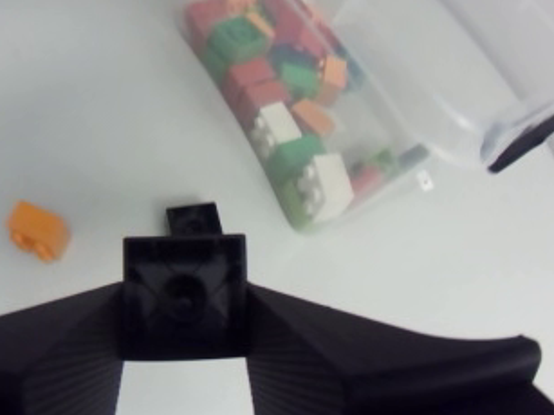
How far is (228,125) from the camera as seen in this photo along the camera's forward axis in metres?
0.31

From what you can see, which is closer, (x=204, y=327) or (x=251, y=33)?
(x=204, y=327)

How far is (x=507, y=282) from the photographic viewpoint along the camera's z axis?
339 millimetres

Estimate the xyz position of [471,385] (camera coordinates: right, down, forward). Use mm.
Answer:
(27, 23, 47)

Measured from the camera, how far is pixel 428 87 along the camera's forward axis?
12.7 centimetres

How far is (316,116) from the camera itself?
0.21 m

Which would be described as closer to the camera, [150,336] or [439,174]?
[150,336]

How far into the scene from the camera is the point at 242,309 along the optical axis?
103 mm

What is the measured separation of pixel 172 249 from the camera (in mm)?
102

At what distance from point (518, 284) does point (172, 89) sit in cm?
36.3

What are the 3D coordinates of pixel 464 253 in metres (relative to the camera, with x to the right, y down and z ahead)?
(0.167, 0.041, 0.334)

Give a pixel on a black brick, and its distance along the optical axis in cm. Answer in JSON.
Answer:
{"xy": [184, 287], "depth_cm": 10.1}

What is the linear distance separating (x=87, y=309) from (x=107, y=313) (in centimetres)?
1.0

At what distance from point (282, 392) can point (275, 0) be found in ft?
0.62

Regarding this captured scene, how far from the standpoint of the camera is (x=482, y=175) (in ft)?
1.26

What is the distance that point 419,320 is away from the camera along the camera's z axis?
293mm

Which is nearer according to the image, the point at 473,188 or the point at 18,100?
the point at 18,100

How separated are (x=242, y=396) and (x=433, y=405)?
21.1cm
